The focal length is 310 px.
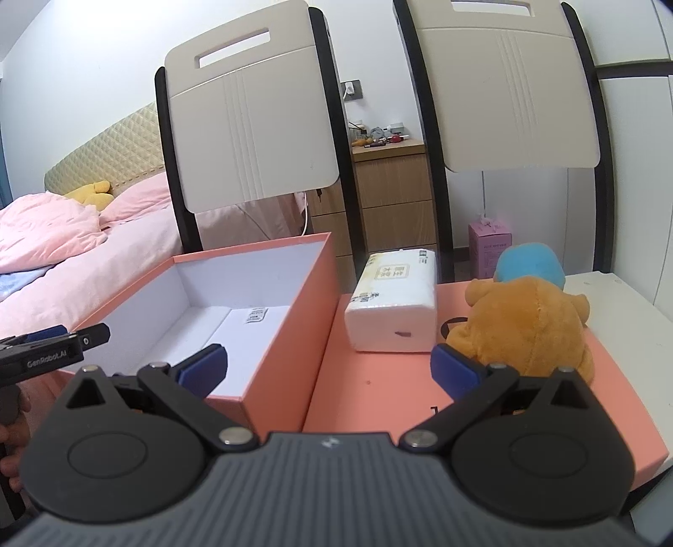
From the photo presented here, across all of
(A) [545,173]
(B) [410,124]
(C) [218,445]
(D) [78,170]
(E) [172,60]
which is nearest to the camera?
(C) [218,445]

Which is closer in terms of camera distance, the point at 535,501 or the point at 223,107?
the point at 535,501

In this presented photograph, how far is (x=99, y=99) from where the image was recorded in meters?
1.29

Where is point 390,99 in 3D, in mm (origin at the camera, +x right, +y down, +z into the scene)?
(262, -716, 1156)

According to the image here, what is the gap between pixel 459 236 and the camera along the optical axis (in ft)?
4.38

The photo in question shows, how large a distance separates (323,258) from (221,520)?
0.36m

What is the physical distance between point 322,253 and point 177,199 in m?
0.33

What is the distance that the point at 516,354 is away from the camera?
19.6 centimetres

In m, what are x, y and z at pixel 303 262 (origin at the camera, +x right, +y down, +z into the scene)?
(-0.037, -0.013, 0.483)

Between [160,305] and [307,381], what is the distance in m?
0.34

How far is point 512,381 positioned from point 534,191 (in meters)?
0.89

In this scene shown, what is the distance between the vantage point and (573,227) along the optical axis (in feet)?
1.78

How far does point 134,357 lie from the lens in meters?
0.40

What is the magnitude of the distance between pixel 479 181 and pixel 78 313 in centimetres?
143.6

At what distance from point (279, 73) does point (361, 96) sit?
88.6cm

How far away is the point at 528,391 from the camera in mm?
72

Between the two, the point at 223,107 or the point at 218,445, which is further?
the point at 223,107

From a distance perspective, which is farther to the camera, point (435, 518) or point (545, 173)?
point (545, 173)

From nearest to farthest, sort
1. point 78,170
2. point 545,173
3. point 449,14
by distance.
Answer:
point 449,14 → point 545,173 → point 78,170

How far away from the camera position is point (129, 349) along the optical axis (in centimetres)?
39.3

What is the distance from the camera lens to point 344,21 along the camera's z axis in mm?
1034

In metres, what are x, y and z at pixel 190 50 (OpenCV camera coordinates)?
(-0.251, -0.404, 0.429)

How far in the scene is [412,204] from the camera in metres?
0.91
